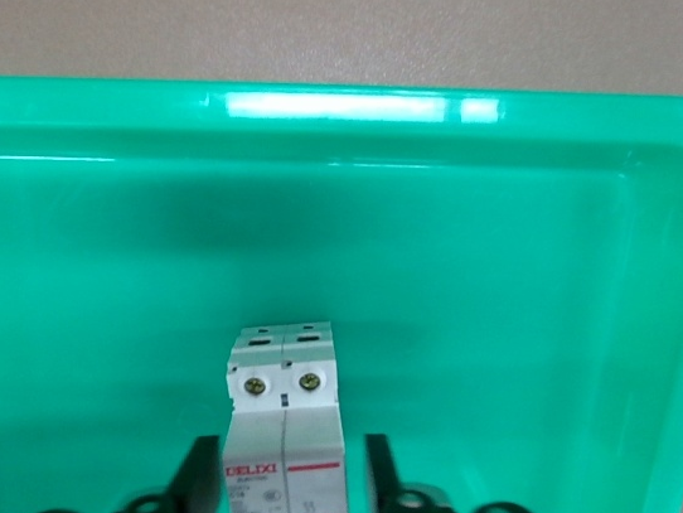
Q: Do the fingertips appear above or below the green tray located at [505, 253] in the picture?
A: below
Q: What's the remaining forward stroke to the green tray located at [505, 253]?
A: 3.3cm
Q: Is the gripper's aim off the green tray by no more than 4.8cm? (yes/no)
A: no
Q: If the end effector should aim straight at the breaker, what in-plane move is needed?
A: 0.0cm to the left; 1.3cm up
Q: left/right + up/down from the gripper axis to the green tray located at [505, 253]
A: 8.2cm to the right; 6.7cm up
